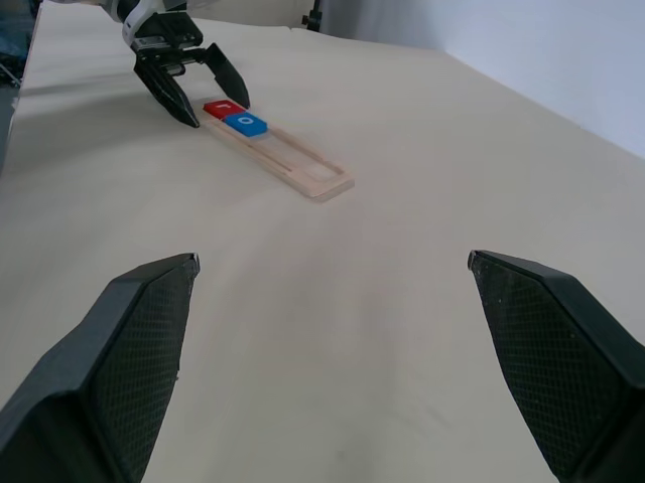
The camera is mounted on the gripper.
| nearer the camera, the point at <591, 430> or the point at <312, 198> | point at <591, 430> |
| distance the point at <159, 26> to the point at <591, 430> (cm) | 42 |
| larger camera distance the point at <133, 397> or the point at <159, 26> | point at <159, 26> |
